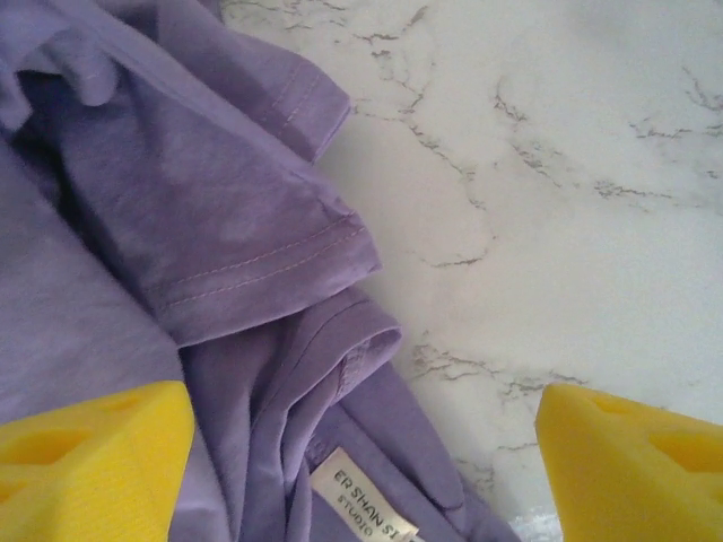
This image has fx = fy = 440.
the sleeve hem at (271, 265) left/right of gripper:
left
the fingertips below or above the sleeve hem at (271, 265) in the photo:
below
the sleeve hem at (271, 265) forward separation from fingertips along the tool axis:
5.2cm
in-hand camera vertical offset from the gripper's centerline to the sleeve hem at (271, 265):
up by 0.6cm
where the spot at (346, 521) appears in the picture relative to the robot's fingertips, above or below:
below
